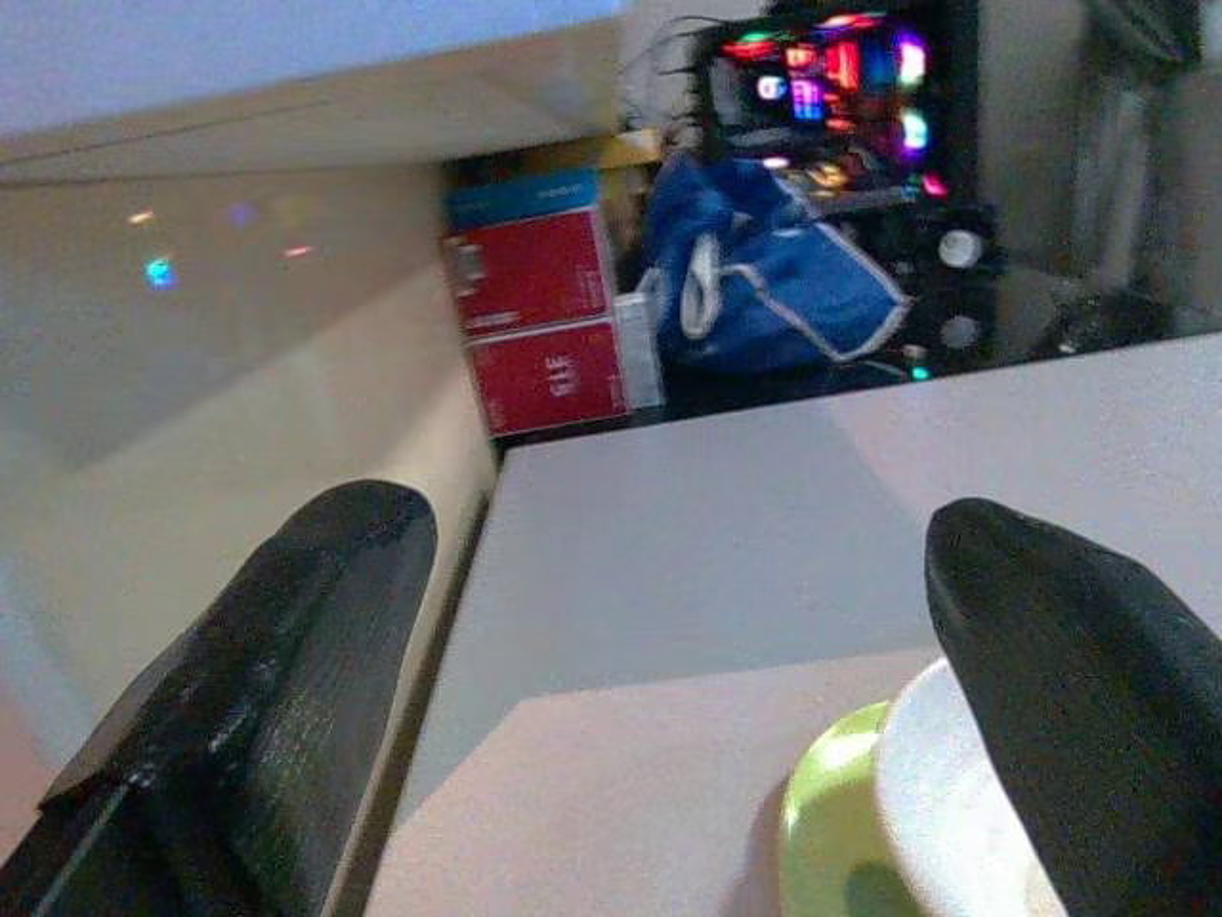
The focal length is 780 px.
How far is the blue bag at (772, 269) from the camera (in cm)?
82.2
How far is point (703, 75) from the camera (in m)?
1.109
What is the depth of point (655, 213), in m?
0.827
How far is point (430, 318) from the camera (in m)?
0.649
